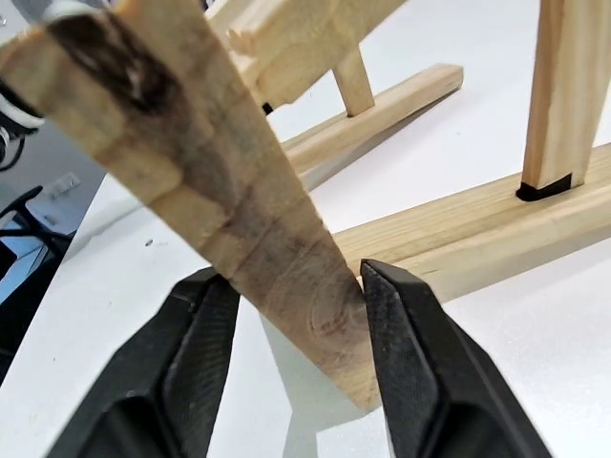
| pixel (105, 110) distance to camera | 5.3 centimeters |
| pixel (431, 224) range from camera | 14.4 centimeters |
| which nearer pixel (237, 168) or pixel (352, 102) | pixel (237, 168) |
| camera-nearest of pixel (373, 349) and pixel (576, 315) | pixel (373, 349) |
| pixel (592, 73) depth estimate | 10.8 centimeters |
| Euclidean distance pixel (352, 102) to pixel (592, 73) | 17.6 centimeters |
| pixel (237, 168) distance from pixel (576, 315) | 14.5 centimeters |
